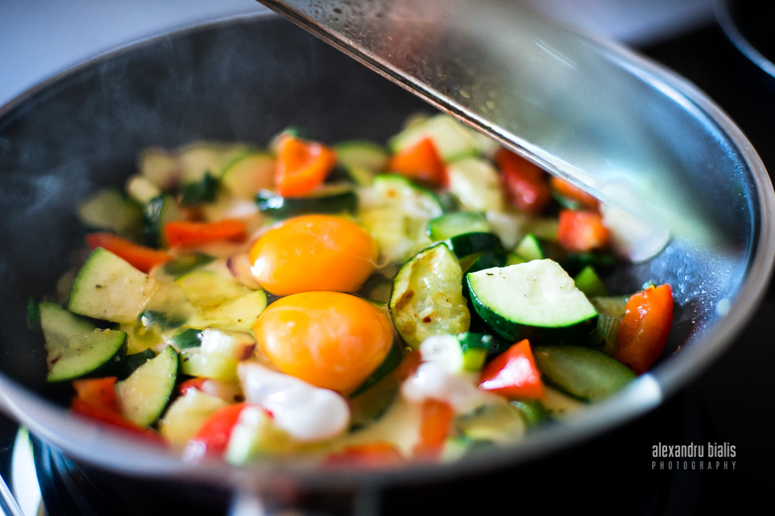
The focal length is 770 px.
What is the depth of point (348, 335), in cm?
21.8
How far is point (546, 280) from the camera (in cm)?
23.0
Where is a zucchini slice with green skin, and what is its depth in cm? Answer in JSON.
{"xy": [532, 302], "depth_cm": 22.3}
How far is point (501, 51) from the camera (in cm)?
25.5
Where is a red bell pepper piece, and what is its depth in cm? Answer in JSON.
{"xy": [114, 420], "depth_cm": 20.9}
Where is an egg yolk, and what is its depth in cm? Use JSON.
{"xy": [325, 338], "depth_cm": 21.6}
